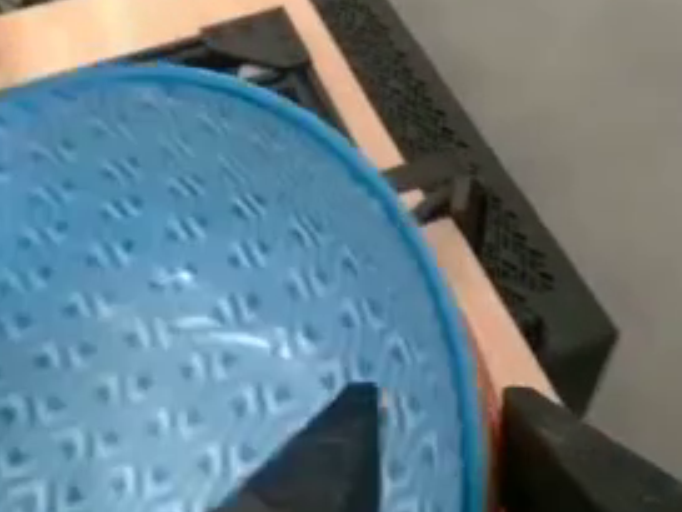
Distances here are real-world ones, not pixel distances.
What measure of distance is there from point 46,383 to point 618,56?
179.6 centimetres

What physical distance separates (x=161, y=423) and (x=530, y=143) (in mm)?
1540

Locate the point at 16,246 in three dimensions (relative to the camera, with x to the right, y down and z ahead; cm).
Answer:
(-5.8, -0.2, 14.7)

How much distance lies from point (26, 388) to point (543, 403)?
96 millimetres

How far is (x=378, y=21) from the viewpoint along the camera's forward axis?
1.001 m

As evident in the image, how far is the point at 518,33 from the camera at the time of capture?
1.804 meters

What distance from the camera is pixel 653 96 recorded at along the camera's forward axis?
168.0 cm

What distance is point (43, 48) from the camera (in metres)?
0.595

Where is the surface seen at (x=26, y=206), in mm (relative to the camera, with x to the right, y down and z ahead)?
(-56, -9, 147)

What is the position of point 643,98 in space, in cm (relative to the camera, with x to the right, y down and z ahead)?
(63.3, -32.8, 168.0)

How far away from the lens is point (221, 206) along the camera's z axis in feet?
0.457

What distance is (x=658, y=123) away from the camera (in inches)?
64.34

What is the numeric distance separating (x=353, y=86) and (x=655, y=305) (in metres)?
1.001

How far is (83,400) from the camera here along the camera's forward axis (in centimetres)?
14.8

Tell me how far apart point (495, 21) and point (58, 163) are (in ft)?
5.918

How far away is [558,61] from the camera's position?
1.752m

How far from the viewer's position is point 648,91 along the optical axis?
1690 millimetres
